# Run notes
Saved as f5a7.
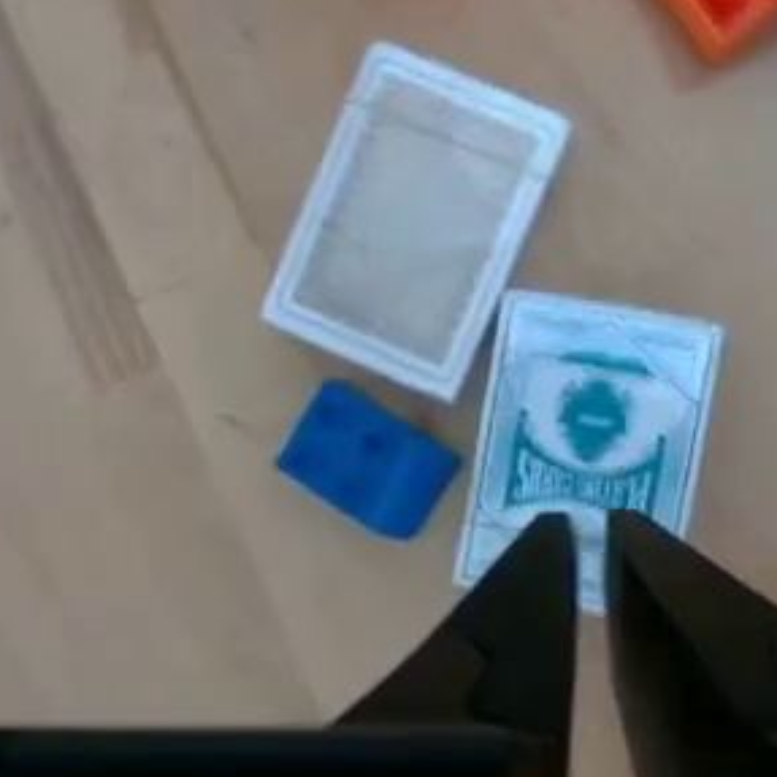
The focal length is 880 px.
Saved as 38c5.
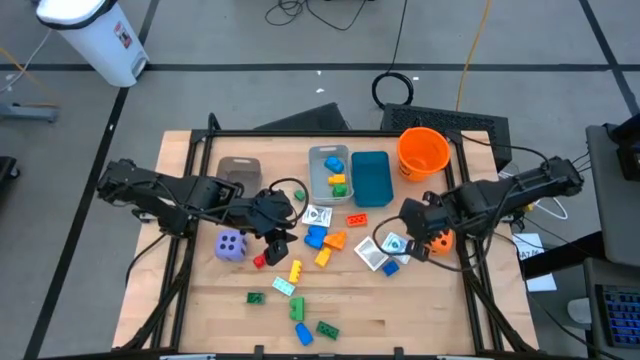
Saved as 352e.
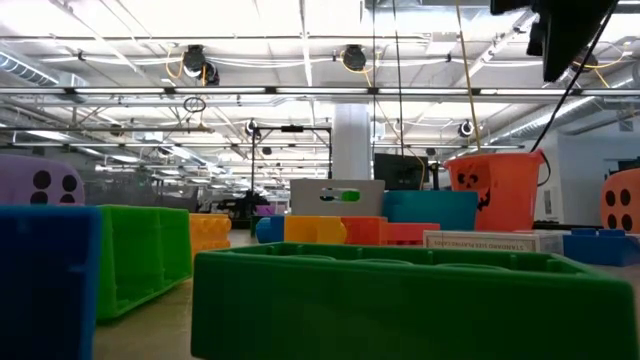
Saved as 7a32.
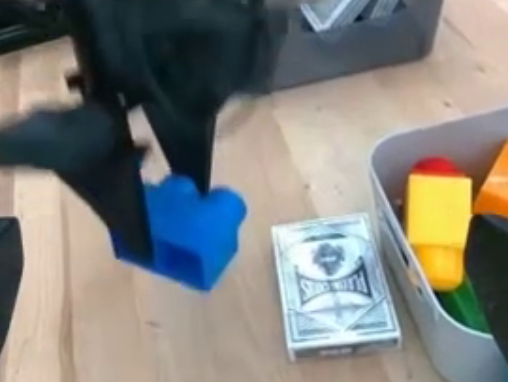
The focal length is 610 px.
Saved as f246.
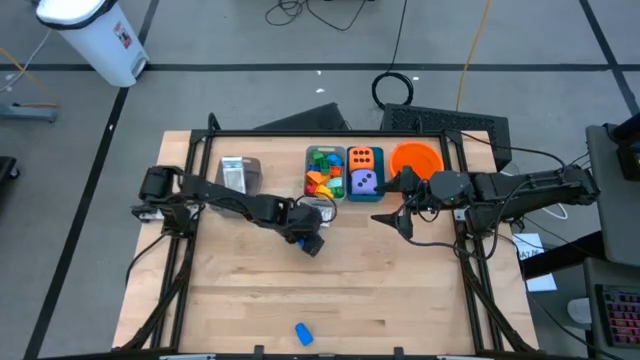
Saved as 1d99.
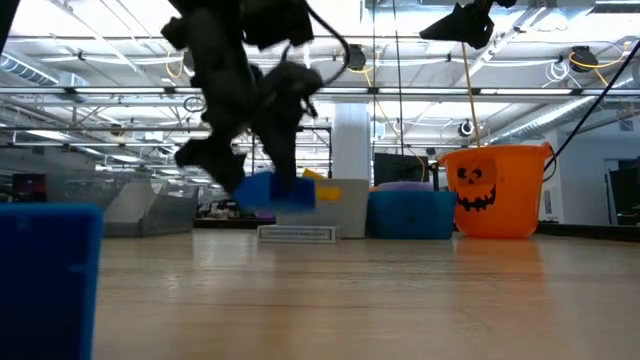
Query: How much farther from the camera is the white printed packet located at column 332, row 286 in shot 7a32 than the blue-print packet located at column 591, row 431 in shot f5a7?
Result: 5 in
